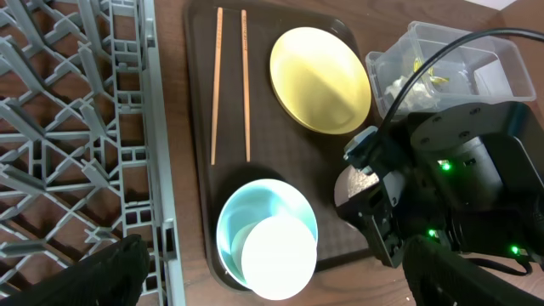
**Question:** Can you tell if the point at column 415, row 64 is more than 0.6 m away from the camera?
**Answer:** nope

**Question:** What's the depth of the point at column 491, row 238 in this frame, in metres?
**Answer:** The camera is 0.19 m from the point at column 491, row 238.

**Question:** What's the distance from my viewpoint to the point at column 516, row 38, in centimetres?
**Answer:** About 75 cm.

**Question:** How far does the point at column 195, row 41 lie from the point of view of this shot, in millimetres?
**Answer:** Around 375 mm.

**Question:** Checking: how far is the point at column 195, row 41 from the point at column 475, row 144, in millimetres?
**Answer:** 344 mm

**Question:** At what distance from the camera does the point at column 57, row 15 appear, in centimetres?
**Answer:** The camera is 31 cm from the point at column 57, row 15.

